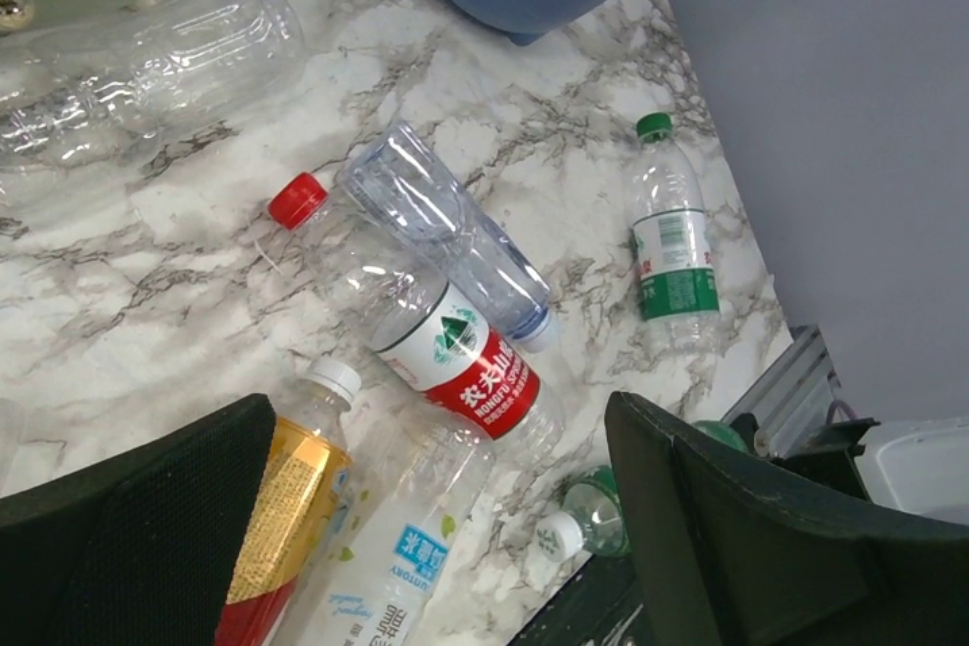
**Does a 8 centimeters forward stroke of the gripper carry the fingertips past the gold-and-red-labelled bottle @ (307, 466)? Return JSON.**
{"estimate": true}

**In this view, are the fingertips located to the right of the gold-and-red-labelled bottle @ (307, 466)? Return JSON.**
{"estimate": true}

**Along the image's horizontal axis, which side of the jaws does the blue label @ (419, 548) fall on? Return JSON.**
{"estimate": "left"}

